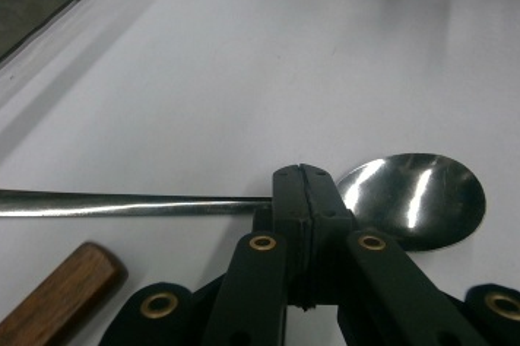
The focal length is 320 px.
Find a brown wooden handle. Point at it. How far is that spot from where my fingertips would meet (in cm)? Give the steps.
Where the fingertips would meet: pixel (297, 191), depth ≈ 11.4 cm
Brown wooden handle: pixel (54, 295), depth ≈ 8.3 cm
Forward = object depth - fingertip depth = 8.3 - 11.4 = -3.1 cm
Right of the fingertips ≈ -6.7 cm
Down from the fingertips ≈ 2.6 cm
Distance = √(forward² + right² + down²) = √((-3.1)² + (-6.7)² + 2.6²) = 7.8 cm
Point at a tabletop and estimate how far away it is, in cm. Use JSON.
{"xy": [253, 83], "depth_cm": 14.1}
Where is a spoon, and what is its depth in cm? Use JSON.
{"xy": [418, 196], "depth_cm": 10.0}
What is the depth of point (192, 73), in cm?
14.0
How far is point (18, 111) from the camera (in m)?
0.121
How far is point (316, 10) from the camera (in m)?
0.172
